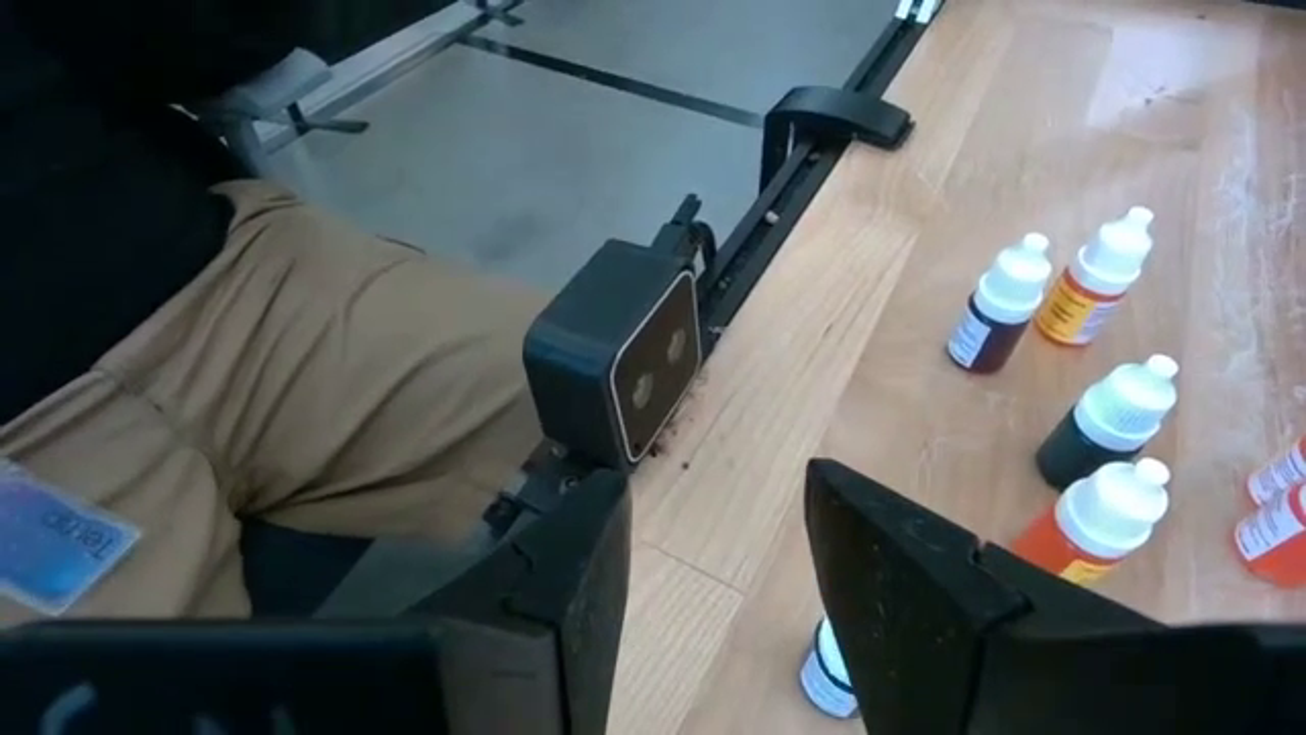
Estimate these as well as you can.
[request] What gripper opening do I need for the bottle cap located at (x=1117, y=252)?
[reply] The bottle cap located at (x=1117, y=252) has a width of 0.015 m.
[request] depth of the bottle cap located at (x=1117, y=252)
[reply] In this image, the depth of the bottle cap located at (x=1117, y=252) is roughly 0.192 m.
